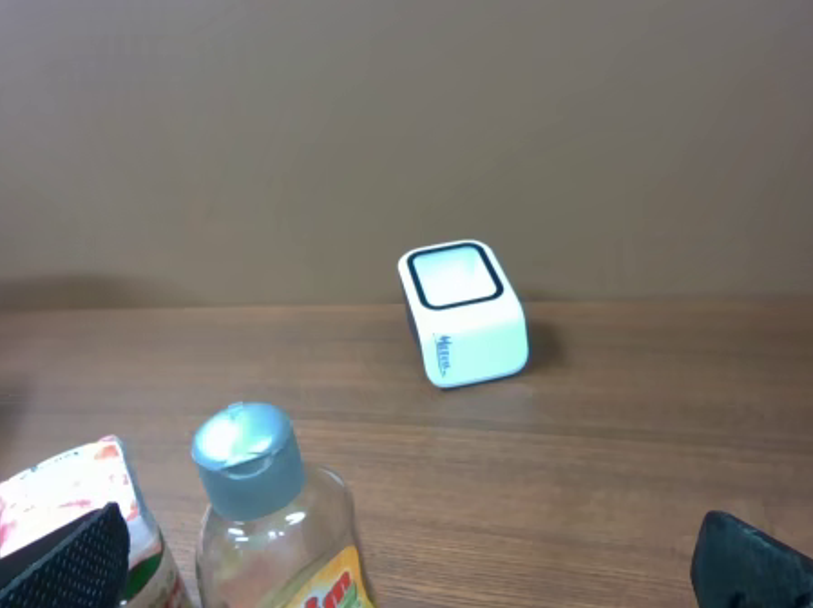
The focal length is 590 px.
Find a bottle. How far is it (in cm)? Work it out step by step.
Pixel: (285, 589)
Endpoints: (198, 553), (353, 517)
Apparent span = sqrt((353 - 198)^2 + (553 - 517)^2) = 159 px
Actual span: about 5.2 cm
Distance = focal length * actual span / apparent span = 590 * 5.2 / 159 = 19.3 cm
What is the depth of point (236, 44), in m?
0.591
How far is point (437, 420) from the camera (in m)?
0.460
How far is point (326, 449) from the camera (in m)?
0.445
